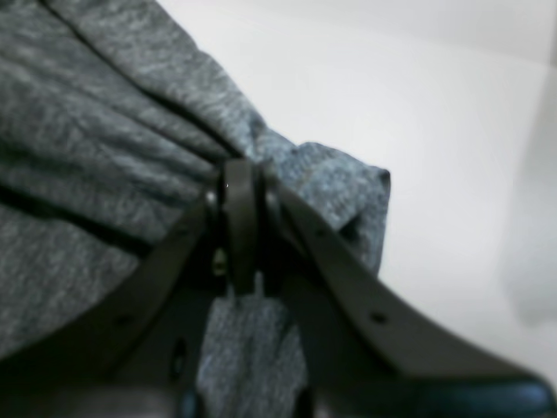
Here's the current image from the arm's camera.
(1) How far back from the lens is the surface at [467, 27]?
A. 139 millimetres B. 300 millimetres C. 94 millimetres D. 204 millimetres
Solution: D. 204 millimetres
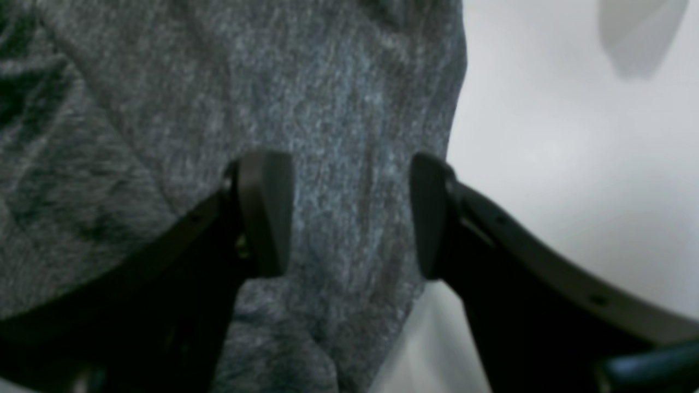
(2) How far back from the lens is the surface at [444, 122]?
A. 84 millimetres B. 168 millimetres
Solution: B. 168 millimetres
